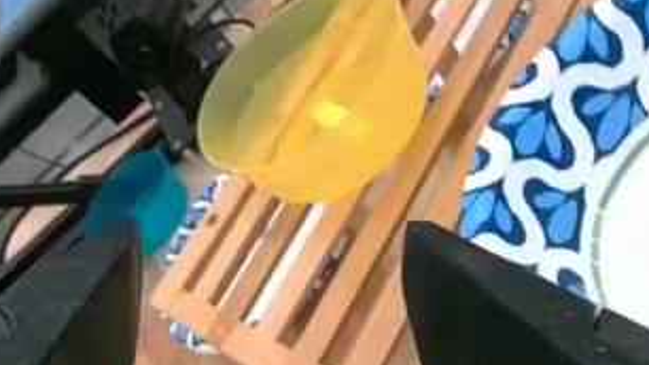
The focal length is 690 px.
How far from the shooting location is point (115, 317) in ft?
0.287

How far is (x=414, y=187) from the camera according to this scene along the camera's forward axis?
31.1 cm

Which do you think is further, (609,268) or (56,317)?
(609,268)

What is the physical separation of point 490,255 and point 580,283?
0.486ft

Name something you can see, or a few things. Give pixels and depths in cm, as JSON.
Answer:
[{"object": "yellow bowl", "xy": [321, 94], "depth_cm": 36.9}]

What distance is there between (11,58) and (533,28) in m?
1.009

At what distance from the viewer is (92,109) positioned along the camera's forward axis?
1.089 m

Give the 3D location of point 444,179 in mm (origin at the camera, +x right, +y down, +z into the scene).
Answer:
(50, -2, 308)

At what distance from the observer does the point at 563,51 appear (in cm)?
24.6

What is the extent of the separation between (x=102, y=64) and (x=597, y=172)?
940mm

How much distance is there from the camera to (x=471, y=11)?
0.364 meters

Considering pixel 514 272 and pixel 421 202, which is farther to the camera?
pixel 421 202

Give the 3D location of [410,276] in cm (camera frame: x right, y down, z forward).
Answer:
(1.2, 1.4, 10.8)

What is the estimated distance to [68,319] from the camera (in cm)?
6.9

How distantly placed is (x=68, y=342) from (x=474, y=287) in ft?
0.157

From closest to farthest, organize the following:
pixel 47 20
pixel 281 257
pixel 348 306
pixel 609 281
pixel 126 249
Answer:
pixel 126 249
pixel 609 281
pixel 348 306
pixel 281 257
pixel 47 20

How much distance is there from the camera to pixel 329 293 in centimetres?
30.2

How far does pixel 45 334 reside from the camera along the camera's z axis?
65 mm
